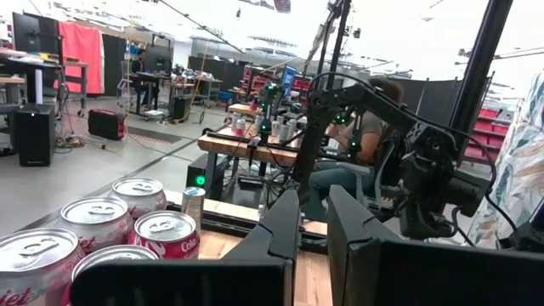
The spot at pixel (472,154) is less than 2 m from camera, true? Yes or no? No.
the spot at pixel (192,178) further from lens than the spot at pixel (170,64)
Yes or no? No.
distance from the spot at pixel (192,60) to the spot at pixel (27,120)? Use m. Approximately 3.11 m.
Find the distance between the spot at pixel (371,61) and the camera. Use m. Approximately 4.91 m.
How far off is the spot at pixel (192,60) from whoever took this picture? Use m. Approximately 5.29 m.
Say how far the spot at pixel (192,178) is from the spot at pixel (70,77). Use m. Approximately 3.86 m.
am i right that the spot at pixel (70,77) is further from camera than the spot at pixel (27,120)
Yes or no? Yes.
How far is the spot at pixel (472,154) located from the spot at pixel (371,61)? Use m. Approximately 2.53 m.
